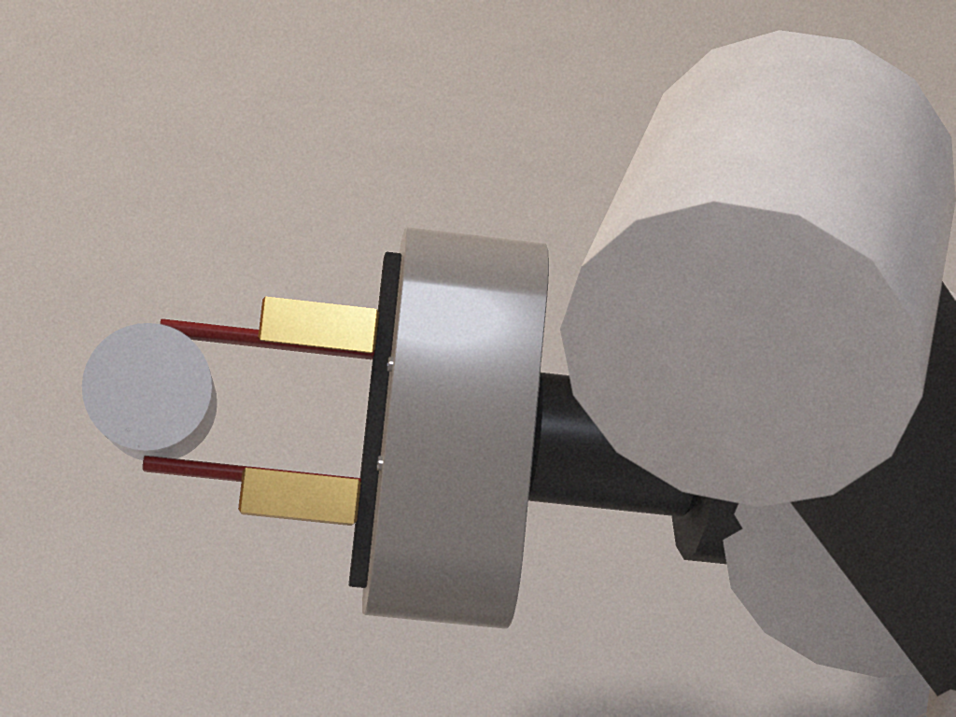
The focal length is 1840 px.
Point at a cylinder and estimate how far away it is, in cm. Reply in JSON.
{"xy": [149, 391], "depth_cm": 61.4}
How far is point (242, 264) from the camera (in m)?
0.981
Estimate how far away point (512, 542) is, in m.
0.617
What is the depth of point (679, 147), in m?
0.510
